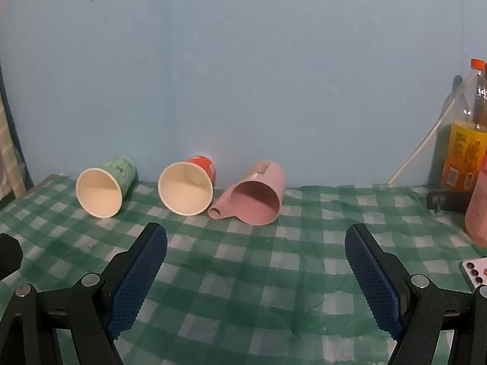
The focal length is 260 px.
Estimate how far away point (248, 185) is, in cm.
40.5
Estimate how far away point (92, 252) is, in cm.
29.1
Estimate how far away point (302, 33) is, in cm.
38.7
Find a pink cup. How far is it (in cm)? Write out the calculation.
Pixel: (254, 200)
Edge pixels: (238, 183), (272, 221)
Apparent size = sqrt((272 - 238)^2 + (221 - 183)^2) = 51 px
Physical size ≈ 7.6 cm
Distance = focal length * physical size / apparent size = 260 * 7.6 / 51 = 38.7 cm
